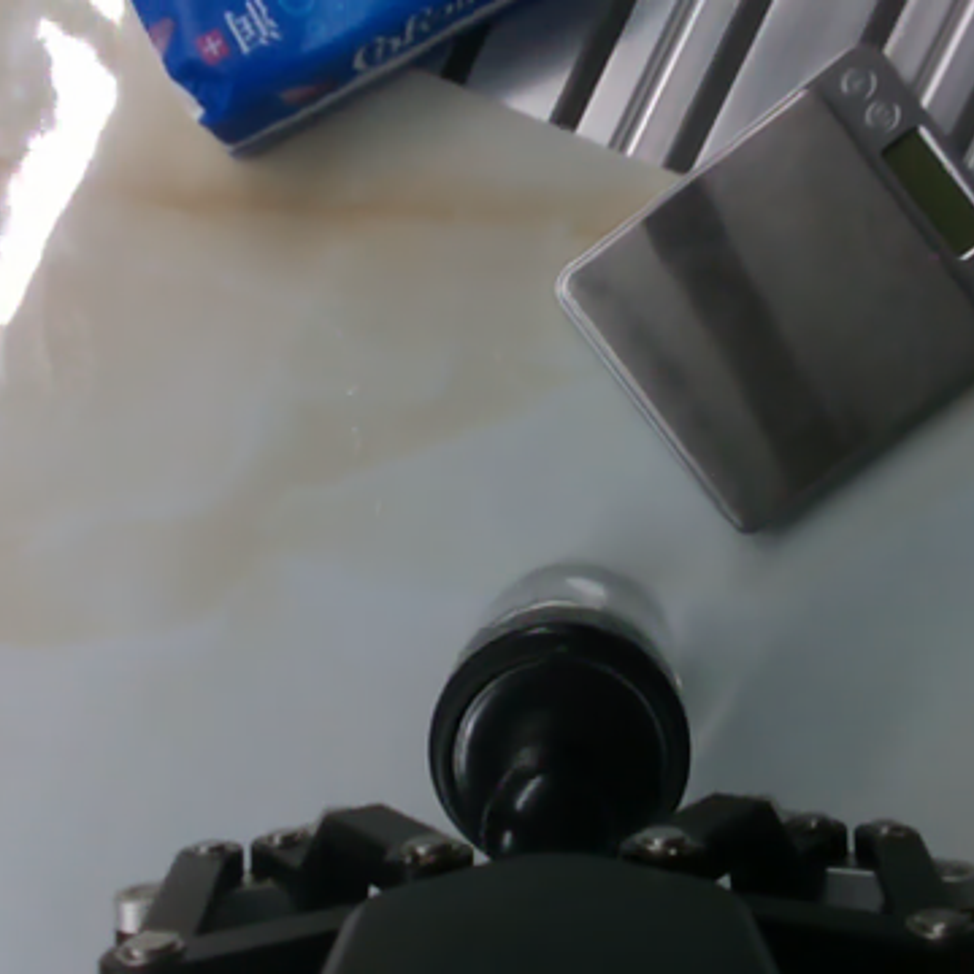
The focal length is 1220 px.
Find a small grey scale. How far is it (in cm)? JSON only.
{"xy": [815, 293], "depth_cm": 38.7}
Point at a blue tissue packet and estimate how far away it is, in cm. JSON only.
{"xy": [269, 58], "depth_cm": 36.2}
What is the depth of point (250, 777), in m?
0.417
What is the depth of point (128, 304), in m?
0.412
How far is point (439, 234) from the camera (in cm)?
40.6
